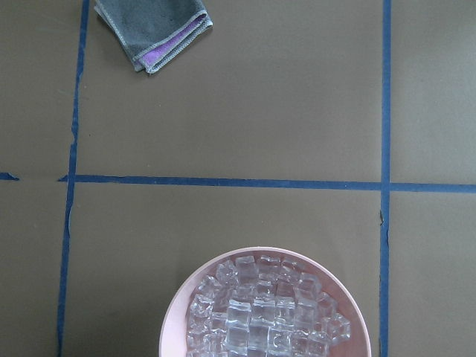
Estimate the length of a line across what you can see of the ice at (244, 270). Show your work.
Physical span ≈ 2.1 cm
Edges: (237, 272), (256, 269)
Span in pixels = √((256 - 237)² + (272 - 269)²) = 19 px
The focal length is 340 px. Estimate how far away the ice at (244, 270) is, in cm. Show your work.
Distance from the camera = focal length · physical span / span in pixels = 340 · 2.1 / 19 = 37.6 cm
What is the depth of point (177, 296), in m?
0.34
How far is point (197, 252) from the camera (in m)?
0.43
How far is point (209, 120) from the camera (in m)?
0.45
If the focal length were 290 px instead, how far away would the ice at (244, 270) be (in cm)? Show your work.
Distance from the camera = focal length · physical span / span in pixels = 290 · 2.1 / 19 = 32.1 cm
